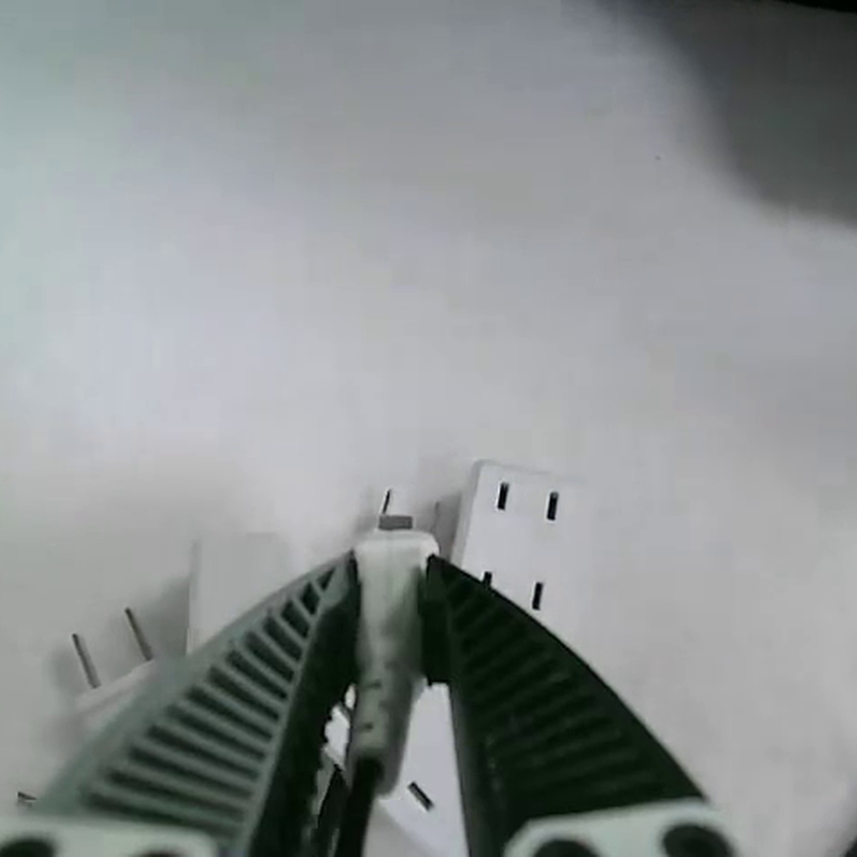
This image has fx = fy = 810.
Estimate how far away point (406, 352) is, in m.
0.217
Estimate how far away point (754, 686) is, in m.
0.192
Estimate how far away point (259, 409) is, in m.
0.208
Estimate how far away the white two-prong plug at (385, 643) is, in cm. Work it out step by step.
Actual size ≈ 3.7 cm
Opposite edges: (373, 759), (398, 528)
Apparent size = √((398 - 373)² + (759 - 528)²) = 232 px
Distance = focal length × actual size / apparent size = 810 × 3.7 / 232 = 12.9 cm
